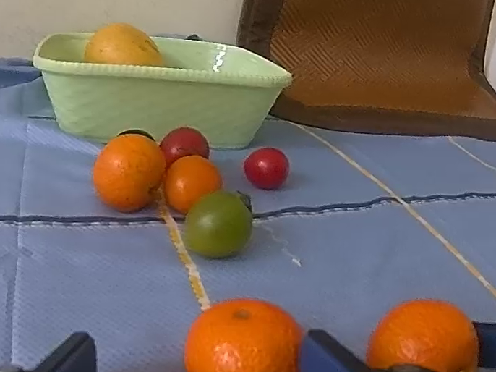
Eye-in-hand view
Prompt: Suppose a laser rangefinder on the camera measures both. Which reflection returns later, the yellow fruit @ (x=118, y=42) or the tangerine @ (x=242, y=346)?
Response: the yellow fruit

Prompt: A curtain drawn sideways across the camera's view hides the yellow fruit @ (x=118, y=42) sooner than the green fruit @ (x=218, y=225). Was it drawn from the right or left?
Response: left

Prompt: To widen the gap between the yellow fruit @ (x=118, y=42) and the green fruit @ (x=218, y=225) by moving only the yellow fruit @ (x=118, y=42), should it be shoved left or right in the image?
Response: left

